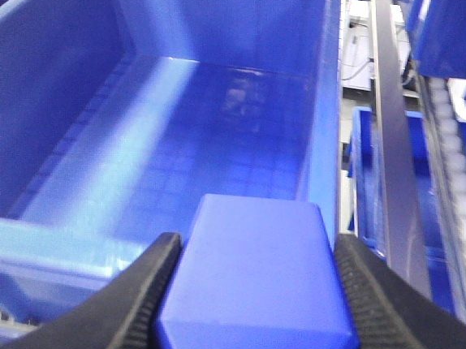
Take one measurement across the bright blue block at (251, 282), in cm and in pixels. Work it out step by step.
Real size ≈ 3.9 cm
Edge pixels: (171, 282), (339, 282)
Apparent size = 339 - 171 = 168 px
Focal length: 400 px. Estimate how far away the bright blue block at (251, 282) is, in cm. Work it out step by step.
Distance from the camera = focal length · real size / apparent size = 400 · 3.9 / 168 = 9.3 cm
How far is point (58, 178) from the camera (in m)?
0.478
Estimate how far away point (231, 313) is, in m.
0.079
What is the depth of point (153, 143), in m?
0.529
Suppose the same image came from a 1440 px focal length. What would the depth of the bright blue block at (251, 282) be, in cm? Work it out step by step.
Distance from the camera = focal length · real size / apparent size = 1440 · 3.9 / 168 = 33.4 cm
